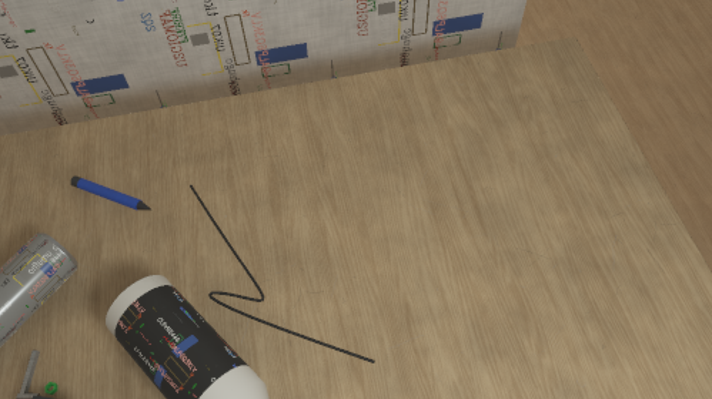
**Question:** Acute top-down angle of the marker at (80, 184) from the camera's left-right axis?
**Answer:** about 22°

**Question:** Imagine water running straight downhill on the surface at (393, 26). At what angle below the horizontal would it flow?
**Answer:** about 90°

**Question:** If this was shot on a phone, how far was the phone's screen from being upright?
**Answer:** about 58°

